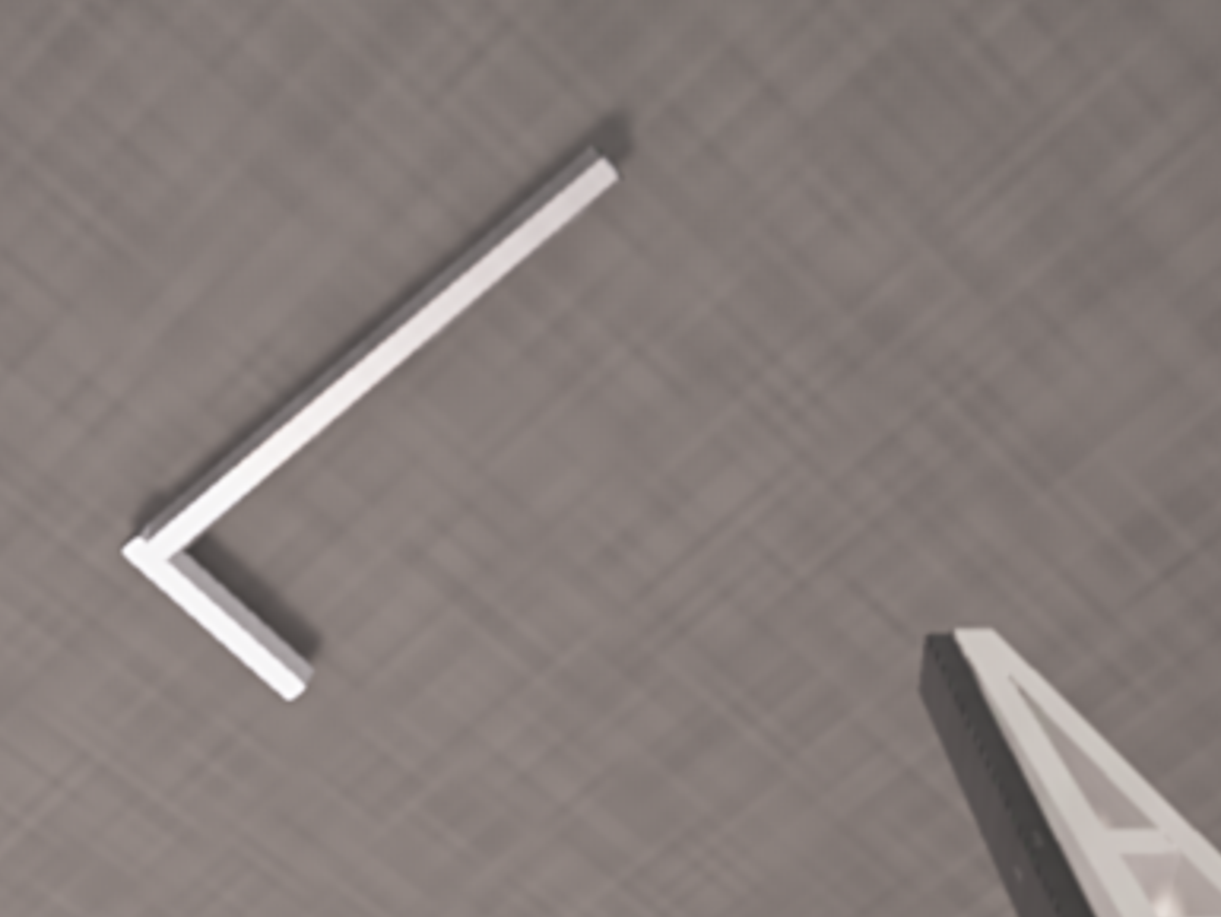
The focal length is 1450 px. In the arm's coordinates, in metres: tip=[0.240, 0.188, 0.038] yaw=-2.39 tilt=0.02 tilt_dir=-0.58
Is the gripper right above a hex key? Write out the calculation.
Hex key: pixel (337, 401)
Going straight down, the gripper lands at: (418, 413)
Error right in the image ≈ -0.008 m
Error up in the image ≈ 0.003 m
Image right, in the arm's axes = (cos(yaw), sin(yaw)) = (cos(-2.39), sin(-2.39)) = (-0.731, -0.683)
Image up, in the arm's axes = (-sin(yaw), cos(yaw)) = (0.683, -0.731)
Move = error right * image right + error up * image up = -0.008 * (-0.731, -0.683) + 0.003 * (0.683, -0.731) = (0.008, 0.003) m
New position = tip + move = (0.240, 0.188) + (0.008, 0.003) = (0.248, 0.191) m
Length of the move = sqrt(0.008^2 + 0.003^2) = 0.009 m
Lined up (within 0.02 m)? 0.009 < 0.02, so yes
